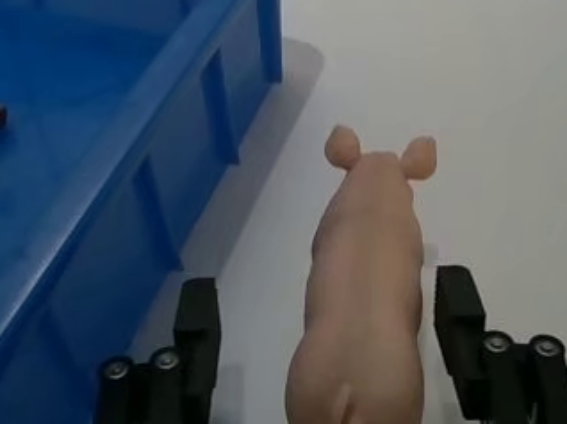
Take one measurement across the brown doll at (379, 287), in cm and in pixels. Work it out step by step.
True size ≈ 2.6 cm
Opposite edges: (309, 284), (419, 290)
Size in pixels = sqrt((419 - 309)^2 + (290 - 284)^2) = 110 px
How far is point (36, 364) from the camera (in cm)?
14.8
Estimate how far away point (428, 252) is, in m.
0.22
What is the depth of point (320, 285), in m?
0.17
